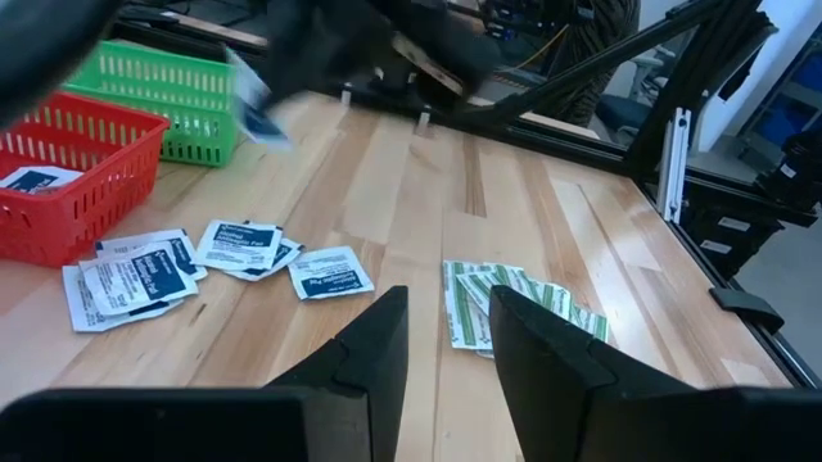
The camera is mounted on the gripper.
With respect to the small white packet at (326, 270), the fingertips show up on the right side of the frame.
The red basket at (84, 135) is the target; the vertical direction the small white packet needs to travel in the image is up.
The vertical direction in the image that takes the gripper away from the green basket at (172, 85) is down.
